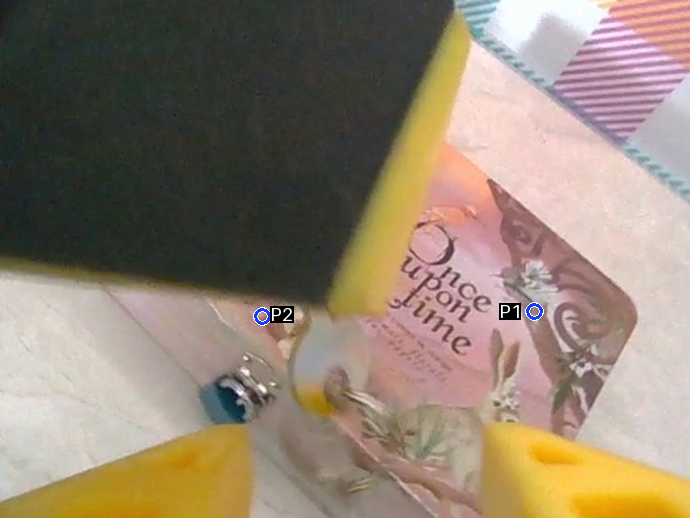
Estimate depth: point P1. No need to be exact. About 330 millimetres.
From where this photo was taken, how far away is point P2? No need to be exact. About 280 millimetres.
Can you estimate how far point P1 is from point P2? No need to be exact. About 141 millimetres.
